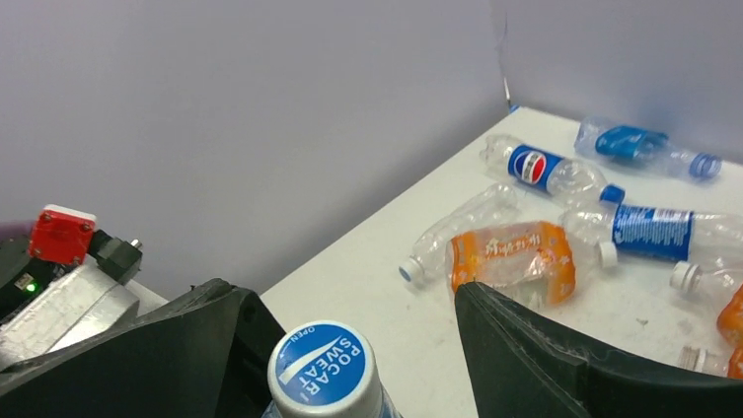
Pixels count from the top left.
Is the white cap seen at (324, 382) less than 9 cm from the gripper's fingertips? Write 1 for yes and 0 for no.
1

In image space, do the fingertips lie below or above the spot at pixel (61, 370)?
above

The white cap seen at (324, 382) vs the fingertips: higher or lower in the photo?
lower

